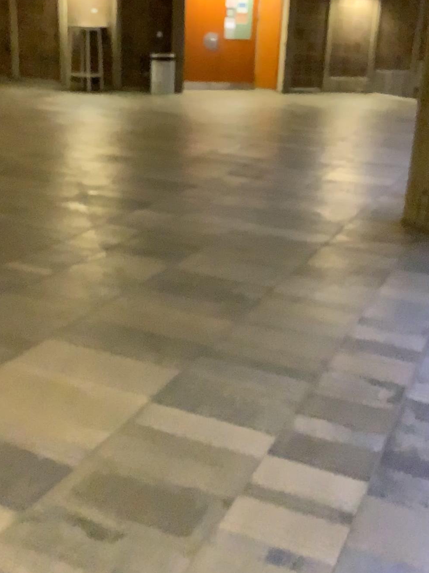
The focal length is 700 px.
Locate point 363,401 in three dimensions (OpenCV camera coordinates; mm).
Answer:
(502, 384, 2395)

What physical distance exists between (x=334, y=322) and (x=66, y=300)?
3.90 ft

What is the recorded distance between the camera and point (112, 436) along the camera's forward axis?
7.02ft

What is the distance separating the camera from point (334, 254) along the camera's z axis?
3894 mm

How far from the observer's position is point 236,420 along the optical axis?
2256 mm

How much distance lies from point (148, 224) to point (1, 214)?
3.11 feet

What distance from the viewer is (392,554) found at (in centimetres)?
173

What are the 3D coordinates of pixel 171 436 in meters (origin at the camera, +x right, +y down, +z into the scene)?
(-0.13, 0.45, 2.15)

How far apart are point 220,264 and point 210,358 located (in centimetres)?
107

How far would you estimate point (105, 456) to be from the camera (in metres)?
2.04

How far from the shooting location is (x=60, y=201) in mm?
4740

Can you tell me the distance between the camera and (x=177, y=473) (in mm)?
1982

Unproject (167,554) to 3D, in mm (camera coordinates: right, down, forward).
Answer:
(-108, 621, 1680)

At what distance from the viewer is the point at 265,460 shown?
2056mm

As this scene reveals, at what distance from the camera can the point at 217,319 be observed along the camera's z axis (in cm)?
301
